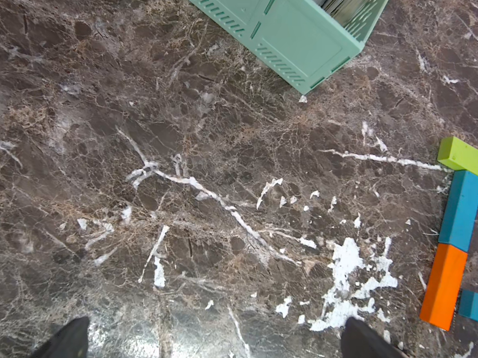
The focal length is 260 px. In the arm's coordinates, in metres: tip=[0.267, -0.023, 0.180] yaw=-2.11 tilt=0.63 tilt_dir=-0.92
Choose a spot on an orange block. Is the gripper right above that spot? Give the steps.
Orange block: at (445, 279)
Spot straight below the gripper: (171, 260)
Gap right in the image: about 0.313 m
Gap up in the image: about -0.031 m
Image right, in the arm's axes = (cos(yaw), sin(yaw)) = (cos(-2.11), sin(-2.11)) = (-0.513, -0.858)
Image up, in the arm's axes = (-sin(yaw), cos(yaw)) = (0.858, -0.513)
Move = gap right * image right + gap up * image up = 0.313 * (-0.513, -0.858) + (-0.031) * (0.858, -0.513) = (-0.187, -0.253) m
New position = tip + move = (0.267, -0.023) + (-0.187, -0.253) = (0.080, -0.276) m
Distance to move = sqrt((-0.187)^2 + (-0.253)^2) = 0.315 m
Lined up (within 0.02 m)? 0.315 >= 0.02, so no
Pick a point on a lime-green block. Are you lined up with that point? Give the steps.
Lime-green block: at (461, 157)
Spot straight below the gripper: (171, 260)
Gap right in the image: about 0.349 m
Gap up in the image: about 0.105 m
Image right, in the arm's axes = (cos(yaw), sin(yaw)) = (cos(-2.11), sin(-2.11)) = (-0.513, -0.858)
Image up, in the arm's axes = (-sin(yaw), cos(yaw)) = (0.858, -0.513)
Move = gap right * image right + gap up * image up = 0.349 * (-0.513, -0.858) + 0.105 * (0.858, -0.513) = (-0.089, -0.353) m
New position = tip + move = (0.267, -0.023) + (-0.089, -0.353) = (0.178, -0.376) m
Distance to move = sqrt((-0.089)^2 + (-0.353)^2) = 0.364 m
Lined up (within 0.02 m)? 0.364 >= 0.02, so no
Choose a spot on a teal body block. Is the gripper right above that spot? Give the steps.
Teal body block: at (461, 210)
Spot straight below the gripper: (171, 260)
Gap right in the image: about 0.343 m
Gap up in the image: about 0.043 m
Image right, in the arm's axes = (cos(yaw), sin(yaw)) = (cos(-2.11), sin(-2.11)) = (-0.513, -0.858)
Image up, in the arm's axes = (-sin(yaw), cos(yaw)) = (0.858, -0.513)
Move = gap right * image right + gap up * image up = 0.343 * (-0.513, -0.858) + 0.043 * (0.858, -0.513) = (-0.139, -0.316) m
New position = tip + move = (0.267, -0.023) + (-0.139, -0.316) = (0.128, -0.339) m
Distance to move = sqrt((-0.139)^2 + (-0.316)^2) = 0.345 m
Lined up (within 0.02 m)? 0.345 >= 0.02, so no
